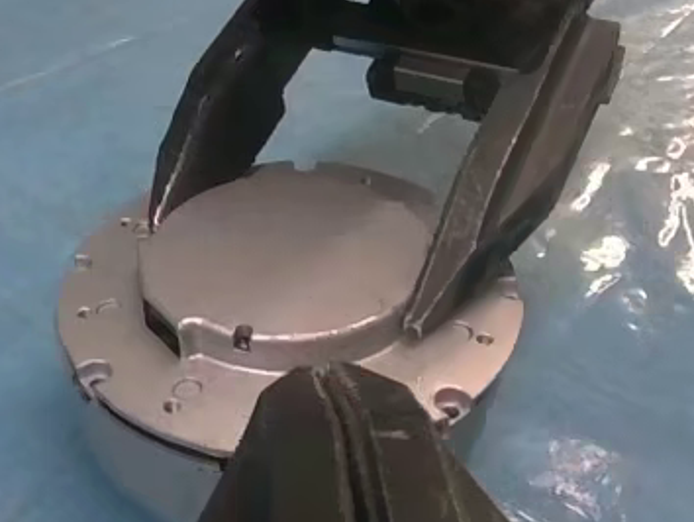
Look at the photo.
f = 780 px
Q1. What is the depth value of point column 477, row 273 in millimeters? Roughly is fine. Leave out the unit.
A1. 147

Q2. Do you have the motor housing in sight? Answer yes or no.
A2. yes

Q3. Of point column 22, row 303 and point column 228, row 420, is the latter farther from the camera? Answer yes or no.
A3. no

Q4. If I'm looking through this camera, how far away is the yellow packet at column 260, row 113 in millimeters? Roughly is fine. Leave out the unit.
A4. not found

